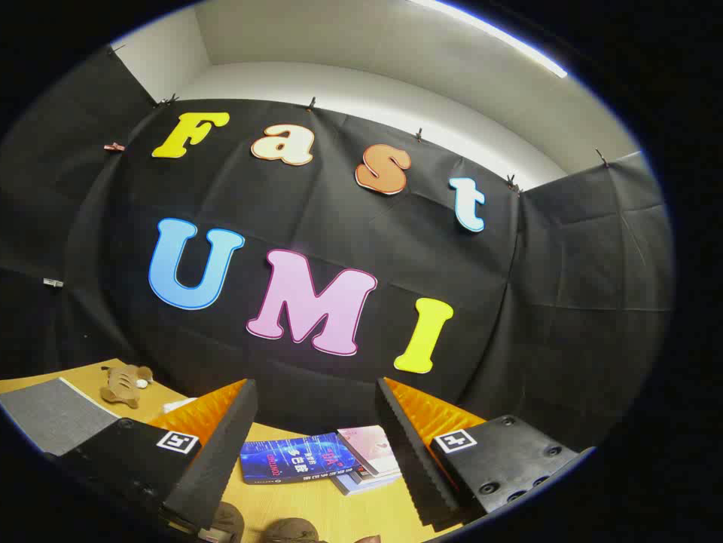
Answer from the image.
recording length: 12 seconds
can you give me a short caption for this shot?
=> gripper's-eye view of a table below a colorful "fast umi" sign.
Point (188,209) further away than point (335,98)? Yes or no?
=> No
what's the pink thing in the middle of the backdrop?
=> it's a big cutout of the letter m.
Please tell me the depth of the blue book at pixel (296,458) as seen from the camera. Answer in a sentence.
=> That's 39.2 cm.
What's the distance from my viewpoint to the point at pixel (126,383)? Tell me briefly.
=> Somewhere near 38.2 cm.
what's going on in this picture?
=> a fisheye view shows a two-fingered gripper over a wooden table with some books and a few brown items, in front of a black cloth backdrop with colorful letters on it.
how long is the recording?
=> it's 12 seconds long.
